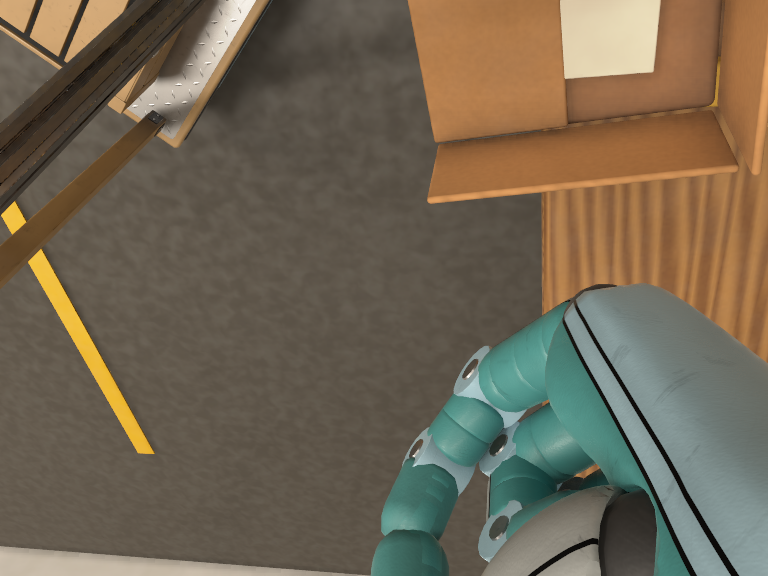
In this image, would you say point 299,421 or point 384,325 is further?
point 299,421

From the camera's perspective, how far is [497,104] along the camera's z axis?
54.9 cm

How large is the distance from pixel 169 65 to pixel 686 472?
4.915 ft

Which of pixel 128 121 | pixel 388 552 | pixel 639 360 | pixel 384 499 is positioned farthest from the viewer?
pixel 384 499

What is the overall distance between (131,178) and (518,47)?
152.8 cm

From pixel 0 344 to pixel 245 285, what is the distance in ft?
3.301

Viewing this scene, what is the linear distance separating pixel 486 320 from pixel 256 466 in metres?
1.158

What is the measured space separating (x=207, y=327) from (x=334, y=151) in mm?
784

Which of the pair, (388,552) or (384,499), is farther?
(384,499)

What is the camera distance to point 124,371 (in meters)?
2.352

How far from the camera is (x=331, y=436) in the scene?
239.6 cm

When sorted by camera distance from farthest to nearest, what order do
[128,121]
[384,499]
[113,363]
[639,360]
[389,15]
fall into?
[384,499], [113,363], [128,121], [389,15], [639,360]

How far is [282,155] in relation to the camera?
67.36 inches

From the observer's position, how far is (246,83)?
1.604 m

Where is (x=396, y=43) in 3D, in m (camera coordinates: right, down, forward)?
(0.027, -0.530, 1.488)

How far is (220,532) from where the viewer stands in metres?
2.940

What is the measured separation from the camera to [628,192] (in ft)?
2.646

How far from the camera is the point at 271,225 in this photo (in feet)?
6.085

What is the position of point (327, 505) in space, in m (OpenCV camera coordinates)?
(-0.220, 0.848, 2.675)

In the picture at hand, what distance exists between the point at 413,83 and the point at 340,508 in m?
1.756

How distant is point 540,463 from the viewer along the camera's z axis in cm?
16.5

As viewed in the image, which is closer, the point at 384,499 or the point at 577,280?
the point at 577,280

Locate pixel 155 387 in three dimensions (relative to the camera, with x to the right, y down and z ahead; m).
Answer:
(-0.793, 0.345, 2.381)
